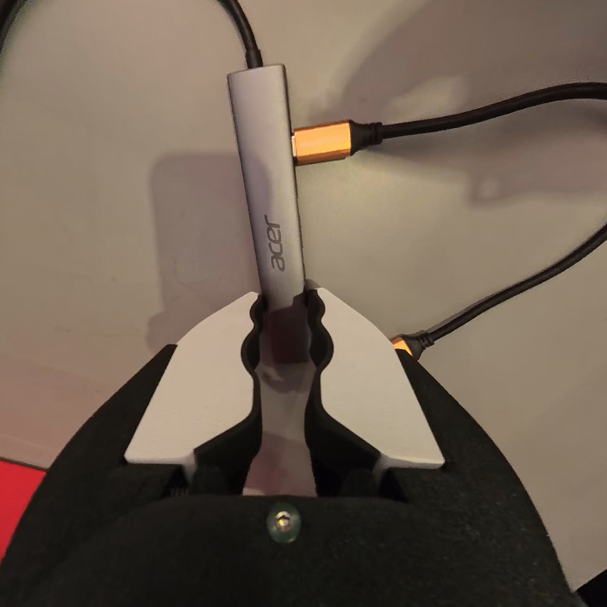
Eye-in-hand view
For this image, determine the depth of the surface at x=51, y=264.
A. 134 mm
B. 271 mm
A.

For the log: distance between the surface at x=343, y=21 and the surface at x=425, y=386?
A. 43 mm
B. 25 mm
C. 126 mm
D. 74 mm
C.

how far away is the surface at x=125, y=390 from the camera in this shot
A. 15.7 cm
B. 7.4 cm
B.

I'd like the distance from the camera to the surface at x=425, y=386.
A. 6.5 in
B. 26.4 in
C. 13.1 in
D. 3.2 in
D.

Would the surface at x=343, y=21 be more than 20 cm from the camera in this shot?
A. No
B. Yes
A.

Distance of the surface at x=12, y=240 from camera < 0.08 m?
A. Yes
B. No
B.

